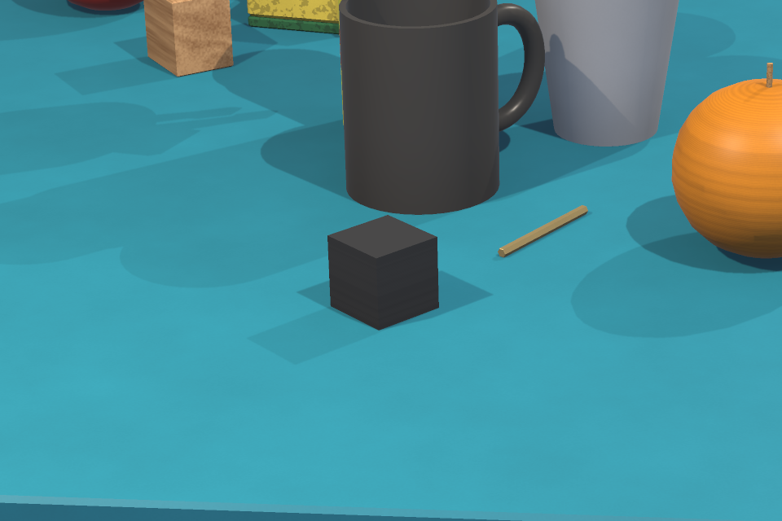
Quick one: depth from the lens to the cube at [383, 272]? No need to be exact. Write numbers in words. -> Ninety-two centimetres
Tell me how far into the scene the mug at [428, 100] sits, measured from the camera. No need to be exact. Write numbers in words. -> One hundred one centimetres
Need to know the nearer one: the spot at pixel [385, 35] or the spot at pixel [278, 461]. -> The spot at pixel [278, 461]
